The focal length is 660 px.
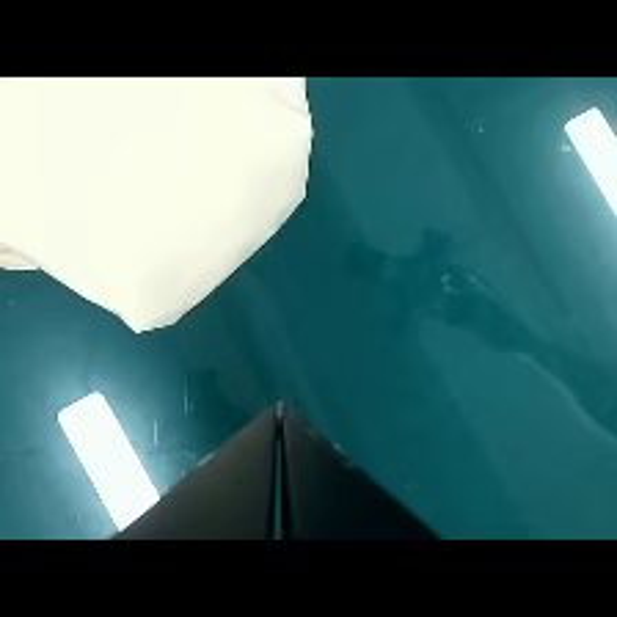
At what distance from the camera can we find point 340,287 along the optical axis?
461 millimetres

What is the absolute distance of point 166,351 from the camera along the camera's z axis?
44.3 cm

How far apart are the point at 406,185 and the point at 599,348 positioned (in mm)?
180

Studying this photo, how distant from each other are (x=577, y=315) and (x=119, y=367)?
323mm

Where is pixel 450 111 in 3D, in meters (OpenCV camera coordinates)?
(0.120, -0.154, 0.490)

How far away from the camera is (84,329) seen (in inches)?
17.34

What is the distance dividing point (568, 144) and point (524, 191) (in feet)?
0.17

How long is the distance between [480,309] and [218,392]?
192 mm

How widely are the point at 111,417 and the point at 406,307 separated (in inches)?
8.40

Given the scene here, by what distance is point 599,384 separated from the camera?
467 mm

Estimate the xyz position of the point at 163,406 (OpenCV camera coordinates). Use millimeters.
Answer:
(-82, 58, 438)

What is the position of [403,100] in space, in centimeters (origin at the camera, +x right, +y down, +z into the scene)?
(8.5, -16.1, 48.6)

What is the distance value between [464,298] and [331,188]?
122 mm

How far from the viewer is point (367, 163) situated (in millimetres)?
478

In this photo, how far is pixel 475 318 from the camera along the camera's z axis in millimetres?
467

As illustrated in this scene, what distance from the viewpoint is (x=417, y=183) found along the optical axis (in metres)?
0.48

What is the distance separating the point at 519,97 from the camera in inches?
19.55

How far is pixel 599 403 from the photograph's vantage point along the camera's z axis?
18.31 inches
